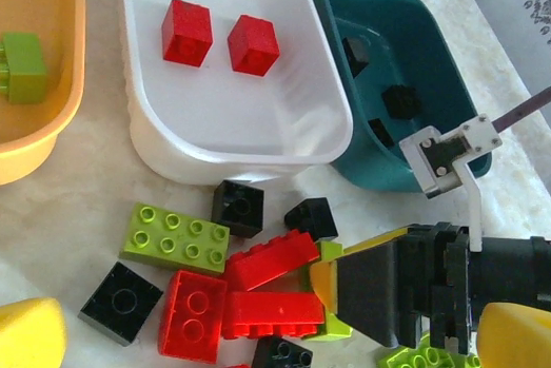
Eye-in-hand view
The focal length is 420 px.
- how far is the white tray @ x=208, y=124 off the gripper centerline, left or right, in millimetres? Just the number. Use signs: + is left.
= 50
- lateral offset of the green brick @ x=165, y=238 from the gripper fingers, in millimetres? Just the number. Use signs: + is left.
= 63
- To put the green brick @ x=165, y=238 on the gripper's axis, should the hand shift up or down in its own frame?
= down
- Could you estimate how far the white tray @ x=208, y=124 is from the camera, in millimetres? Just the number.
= 329
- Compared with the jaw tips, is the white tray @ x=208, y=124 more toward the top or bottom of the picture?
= top
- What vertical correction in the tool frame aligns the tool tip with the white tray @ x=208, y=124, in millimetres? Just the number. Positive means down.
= 40
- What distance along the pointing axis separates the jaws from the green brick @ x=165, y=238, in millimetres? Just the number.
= 136
